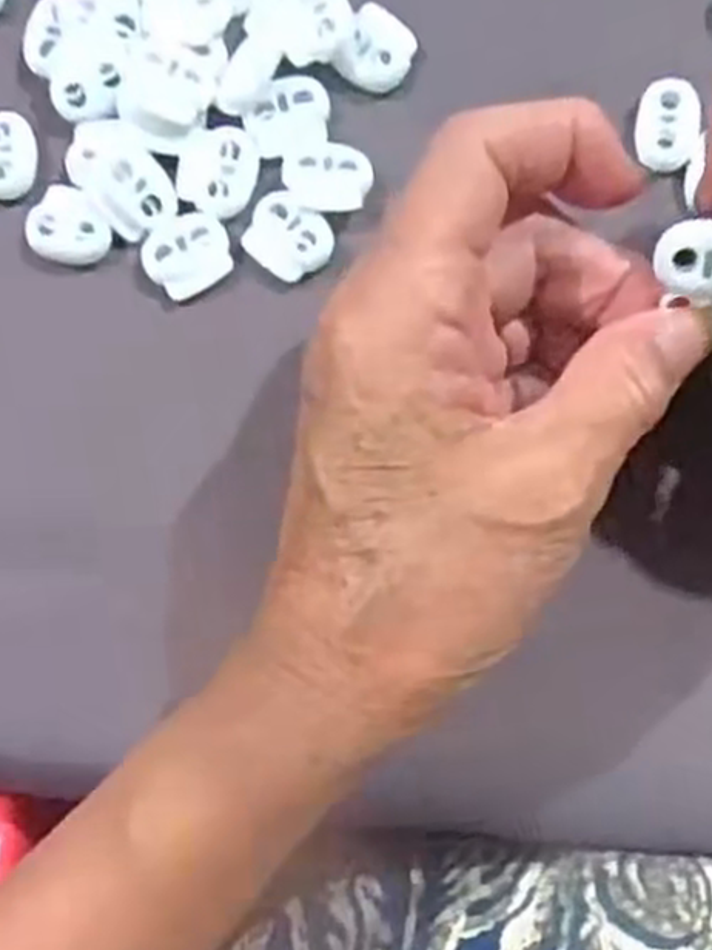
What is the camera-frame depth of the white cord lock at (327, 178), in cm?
27.8
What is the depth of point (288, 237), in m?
0.28
